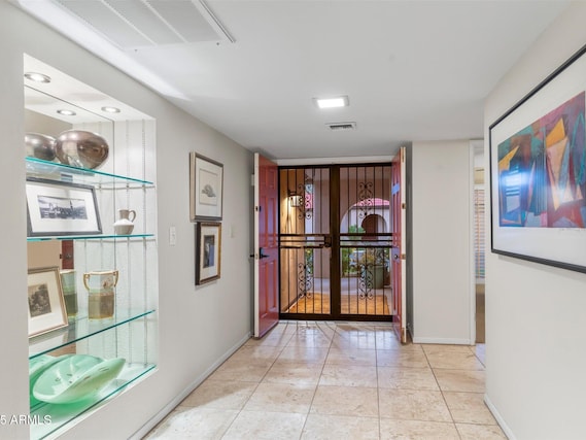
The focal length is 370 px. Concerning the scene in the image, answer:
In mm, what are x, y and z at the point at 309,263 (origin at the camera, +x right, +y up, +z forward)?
(247, -638, 5381)

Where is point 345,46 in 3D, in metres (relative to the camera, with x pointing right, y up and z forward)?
(0.27, 0.87, 1.83)

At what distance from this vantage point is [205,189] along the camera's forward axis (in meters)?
3.22

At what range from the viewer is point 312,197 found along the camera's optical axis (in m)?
5.25

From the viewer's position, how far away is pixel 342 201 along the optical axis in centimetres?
681

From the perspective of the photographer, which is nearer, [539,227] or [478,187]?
[539,227]

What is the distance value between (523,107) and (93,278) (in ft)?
8.35

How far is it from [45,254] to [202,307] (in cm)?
146

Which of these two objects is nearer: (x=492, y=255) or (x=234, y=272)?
(x=492, y=255)

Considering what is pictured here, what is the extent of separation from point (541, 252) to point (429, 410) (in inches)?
59.7

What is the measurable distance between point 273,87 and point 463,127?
1.99 meters

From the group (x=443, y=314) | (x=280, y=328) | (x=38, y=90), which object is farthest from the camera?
(x=280, y=328)

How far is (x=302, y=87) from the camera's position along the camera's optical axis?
2.37 meters

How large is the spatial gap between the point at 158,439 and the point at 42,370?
2.80 feet

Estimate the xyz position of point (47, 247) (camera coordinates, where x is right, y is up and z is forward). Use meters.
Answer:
(-1.27, -0.14, 1.95)

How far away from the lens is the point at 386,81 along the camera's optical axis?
2.28 meters

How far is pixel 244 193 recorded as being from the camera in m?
4.38

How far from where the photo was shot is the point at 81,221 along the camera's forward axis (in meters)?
2.01

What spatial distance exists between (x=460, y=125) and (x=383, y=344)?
95.1 inches

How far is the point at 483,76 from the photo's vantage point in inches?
86.2

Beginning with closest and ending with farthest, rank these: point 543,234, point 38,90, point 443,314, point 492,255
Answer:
1. point 543,234
2. point 38,90
3. point 492,255
4. point 443,314

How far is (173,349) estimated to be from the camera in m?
2.69

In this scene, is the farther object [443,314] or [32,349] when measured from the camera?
[443,314]
